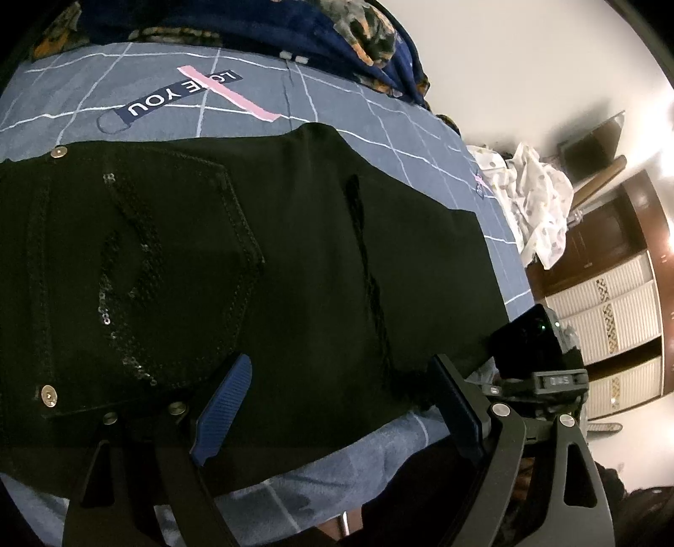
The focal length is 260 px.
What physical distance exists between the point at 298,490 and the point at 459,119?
1.04 m

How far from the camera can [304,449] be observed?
11.8cm

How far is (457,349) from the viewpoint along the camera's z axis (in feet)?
0.71

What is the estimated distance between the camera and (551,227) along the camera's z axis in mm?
795

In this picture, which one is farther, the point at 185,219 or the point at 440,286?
the point at 440,286

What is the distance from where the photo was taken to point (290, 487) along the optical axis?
0.353 ft

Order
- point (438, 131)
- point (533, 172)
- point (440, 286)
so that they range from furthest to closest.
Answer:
point (533, 172) → point (438, 131) → point (440, 286)

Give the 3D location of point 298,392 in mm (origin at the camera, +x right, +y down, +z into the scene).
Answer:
(-21, 57, 129)

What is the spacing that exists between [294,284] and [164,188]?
0.09m

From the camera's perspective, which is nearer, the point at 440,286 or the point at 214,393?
the point at 214,393

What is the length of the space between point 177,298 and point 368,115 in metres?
0.35

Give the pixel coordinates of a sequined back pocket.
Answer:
(168, 261)

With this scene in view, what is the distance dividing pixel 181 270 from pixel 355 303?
10.8 cm

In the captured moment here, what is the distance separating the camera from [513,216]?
86.0cm

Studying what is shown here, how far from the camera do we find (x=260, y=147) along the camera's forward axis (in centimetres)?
15.4

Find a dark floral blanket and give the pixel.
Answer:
[261,25]

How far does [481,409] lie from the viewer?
6.5cm

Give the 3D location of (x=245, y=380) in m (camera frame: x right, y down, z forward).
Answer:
(-0.040, 0.041, 0.101)

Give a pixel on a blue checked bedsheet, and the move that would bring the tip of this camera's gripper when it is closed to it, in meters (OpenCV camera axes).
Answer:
[337,105], offset (-0.001, -0.267, 0.147)

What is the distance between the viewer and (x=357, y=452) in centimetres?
13.9
